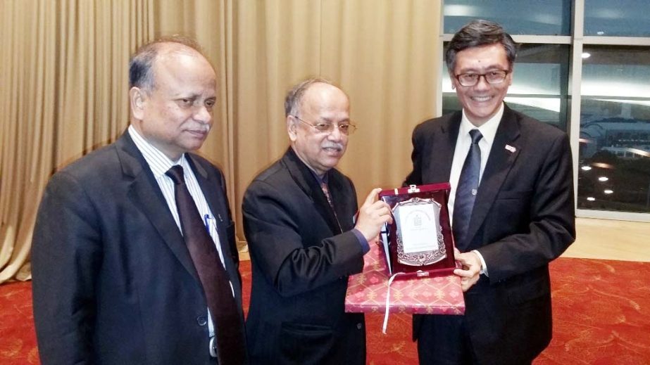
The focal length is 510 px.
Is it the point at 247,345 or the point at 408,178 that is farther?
the point at 408,178

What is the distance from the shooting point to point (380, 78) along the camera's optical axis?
14.6ft

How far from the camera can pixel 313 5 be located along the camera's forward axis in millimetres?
4418

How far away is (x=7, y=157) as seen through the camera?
3816 mm

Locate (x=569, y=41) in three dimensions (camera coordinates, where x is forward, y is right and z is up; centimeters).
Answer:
(488, 236, 137)

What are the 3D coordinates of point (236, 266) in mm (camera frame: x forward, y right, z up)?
(1626, -285, -272)

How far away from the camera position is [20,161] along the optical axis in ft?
12.6

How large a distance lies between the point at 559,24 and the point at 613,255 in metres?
2.29

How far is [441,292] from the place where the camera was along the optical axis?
142cm

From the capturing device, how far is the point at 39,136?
383cm

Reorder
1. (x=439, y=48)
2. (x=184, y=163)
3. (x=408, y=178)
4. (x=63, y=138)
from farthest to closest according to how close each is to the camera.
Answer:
1. (x=439, y=48)
2. (x=63, y=138)
3. (x=408, y=178)
4. (x=184, y=163)

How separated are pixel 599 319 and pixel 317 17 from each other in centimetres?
318

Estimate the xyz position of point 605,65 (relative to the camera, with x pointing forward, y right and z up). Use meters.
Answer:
(4.96, 2.75, 1.15)

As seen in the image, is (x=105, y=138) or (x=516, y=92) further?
(x=516, y=92)

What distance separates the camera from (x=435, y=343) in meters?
1.70

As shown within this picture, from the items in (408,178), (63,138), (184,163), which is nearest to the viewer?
(184,163)

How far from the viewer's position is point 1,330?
3.01 metres

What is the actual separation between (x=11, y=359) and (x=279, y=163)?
6.96 feet

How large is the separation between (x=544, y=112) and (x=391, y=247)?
413cm

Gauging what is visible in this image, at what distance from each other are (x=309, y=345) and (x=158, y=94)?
2.73 ft

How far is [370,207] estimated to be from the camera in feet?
4.94

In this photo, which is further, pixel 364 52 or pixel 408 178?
pixel 364 52

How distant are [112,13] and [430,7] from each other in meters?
2.62
